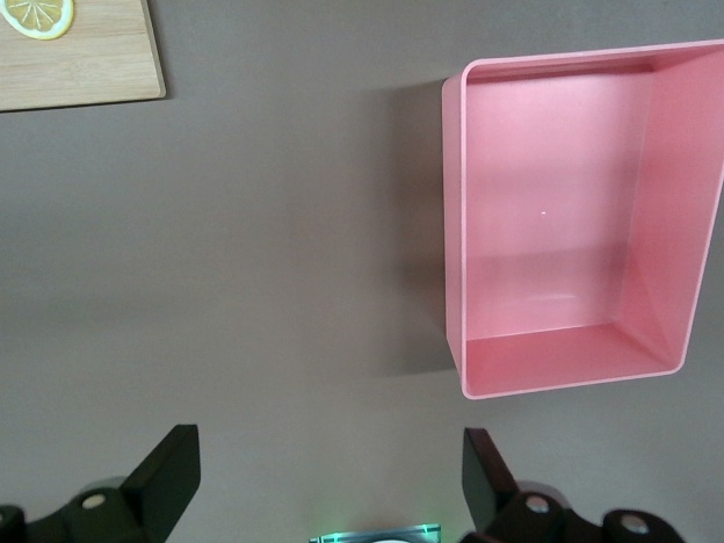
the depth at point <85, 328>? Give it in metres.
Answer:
0.506 metres.
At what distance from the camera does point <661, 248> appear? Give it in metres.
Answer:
0.474 metres.
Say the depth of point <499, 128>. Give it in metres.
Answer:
0.464 metres.
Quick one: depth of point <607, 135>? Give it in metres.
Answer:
0.475 metres.
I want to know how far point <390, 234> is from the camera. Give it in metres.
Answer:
0.496 metres.
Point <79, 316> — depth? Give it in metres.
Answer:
0.500 metres.
